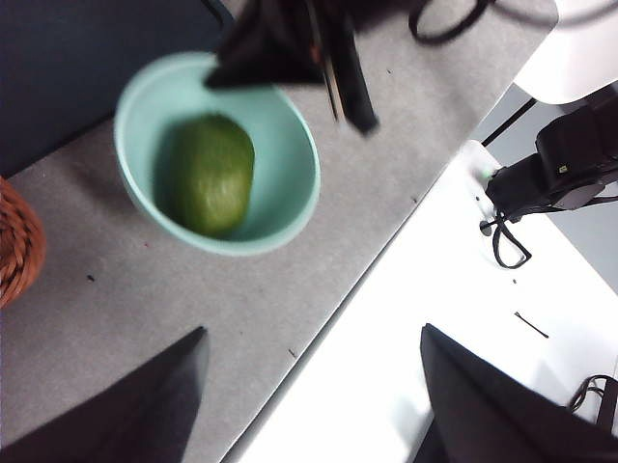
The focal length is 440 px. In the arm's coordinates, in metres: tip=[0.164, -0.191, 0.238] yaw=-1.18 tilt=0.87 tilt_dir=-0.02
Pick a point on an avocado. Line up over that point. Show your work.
Avocado: pixel (213, 176)
Where the gripper would land: (182, 392)
Offset right in the picture ≈ -0.011 m, ignoring height (the point only appears right of the landing spot because of the viewpoint)
Offset up in the picture ≈ 0.119 m
Picture right, in the arm's axes = (cos(yaw), sin(yaw)) = (cos(-1.18), sin(-1.18)) = (0.381, -0.925)
Picture up, in the arm's axes = (-sin(yaw), cos(yaw)) = (0.925, 0.381)
Move = offset right × picture right + offset up × picture up = -0.011 × (0.381, -0.925) + 0.119 × (0.925, 0.381) = (0.106, 0.056) m
New position = tip + move = (0.164, -0.191) + (0.106, 0.056) = (0.270, -0.135) m
Length of the move = √(0.106² + 0.056²) = 0.120 m
Lined up before moving (within 0.02 m)? 0.120 ≥ 0.02, so no
